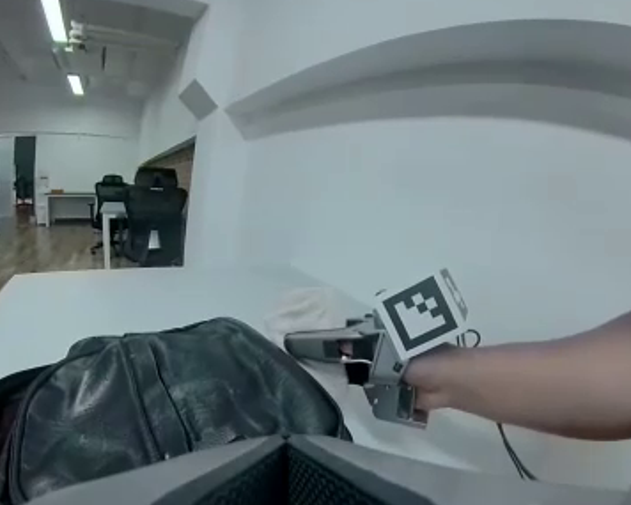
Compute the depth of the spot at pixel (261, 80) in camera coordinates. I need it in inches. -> 43.6 in
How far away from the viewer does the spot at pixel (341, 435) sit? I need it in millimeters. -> 193 mm
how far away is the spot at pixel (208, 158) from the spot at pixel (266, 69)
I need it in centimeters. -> 61.9 cm
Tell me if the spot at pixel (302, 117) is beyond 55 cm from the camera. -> Yes
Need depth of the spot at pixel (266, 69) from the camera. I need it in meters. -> 1.081 m
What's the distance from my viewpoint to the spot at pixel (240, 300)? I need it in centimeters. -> 65.9 cm
